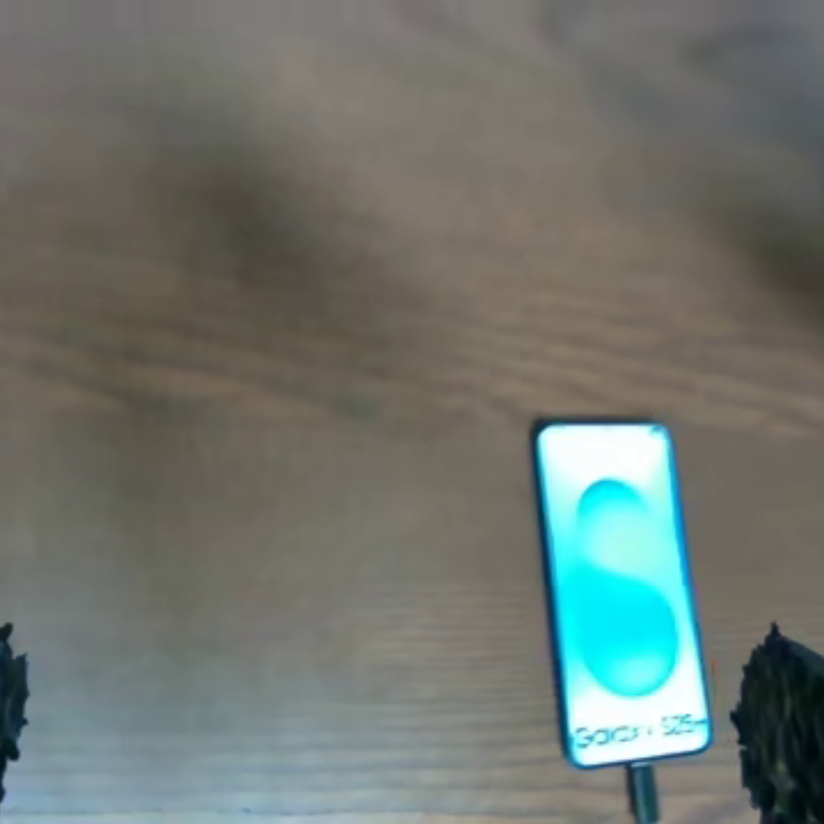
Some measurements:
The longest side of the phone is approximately 15.9 centimeters.
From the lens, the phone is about 35.3 centimeters away.
